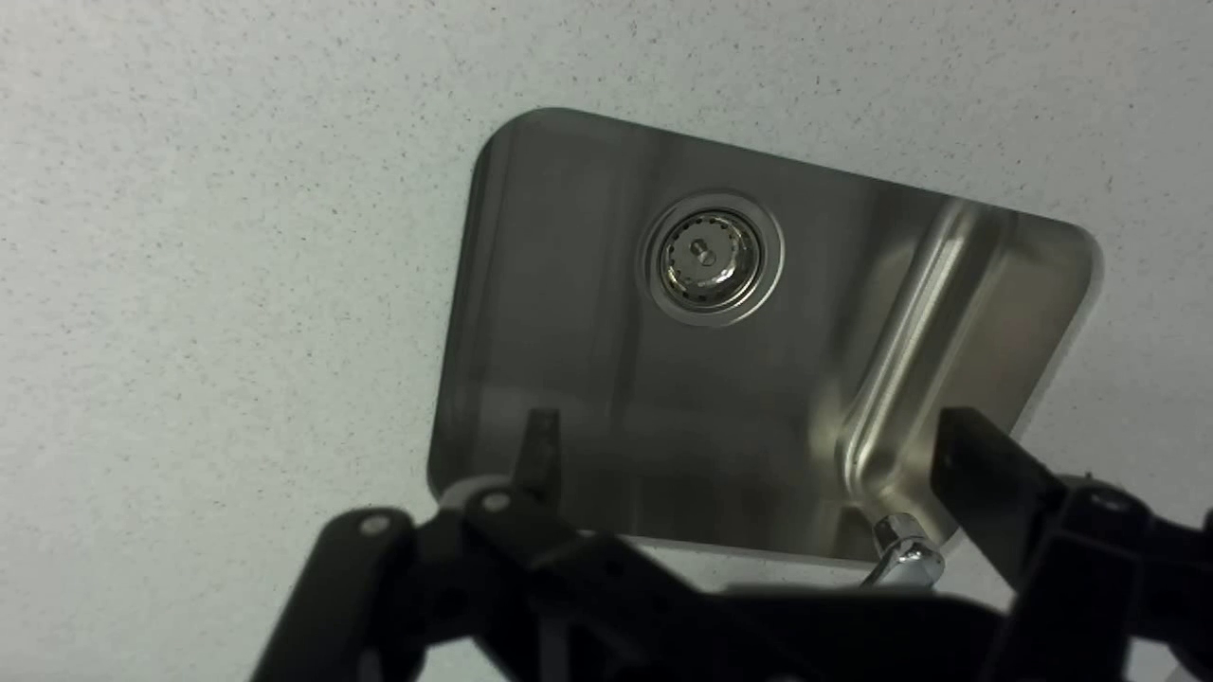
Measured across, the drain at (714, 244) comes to 11.4 centimeters.
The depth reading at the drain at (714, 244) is 56.8 centimeters.
